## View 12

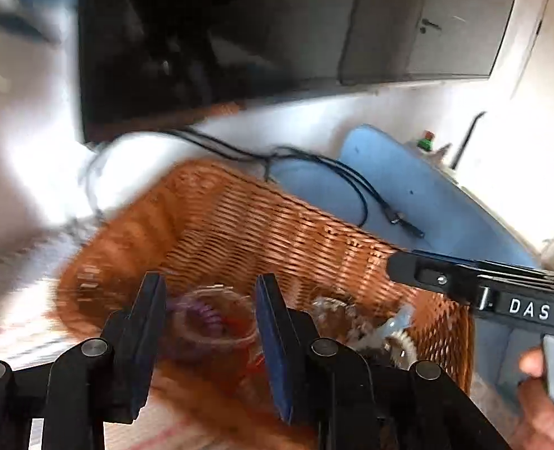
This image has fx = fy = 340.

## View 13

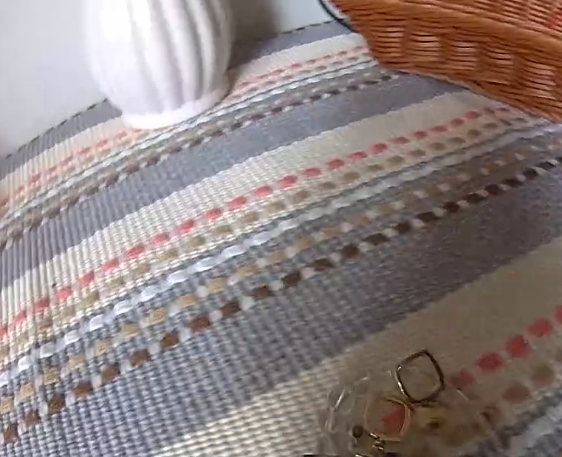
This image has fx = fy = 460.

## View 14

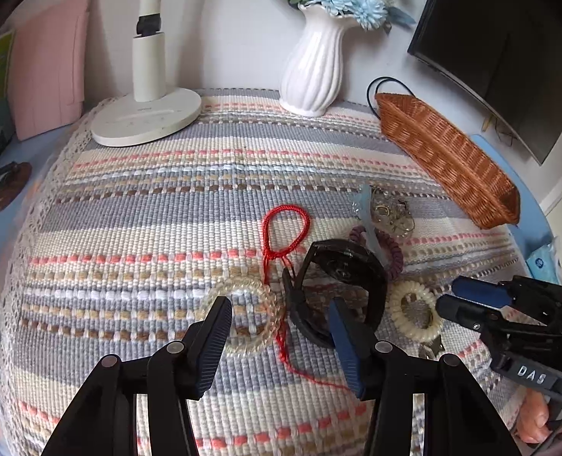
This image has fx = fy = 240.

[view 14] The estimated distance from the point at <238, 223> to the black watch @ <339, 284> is 9 cm.
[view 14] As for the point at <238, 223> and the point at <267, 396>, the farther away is the point at <238, 223>.
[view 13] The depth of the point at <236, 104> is 29 cm.
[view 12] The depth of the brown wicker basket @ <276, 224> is 29 cm.
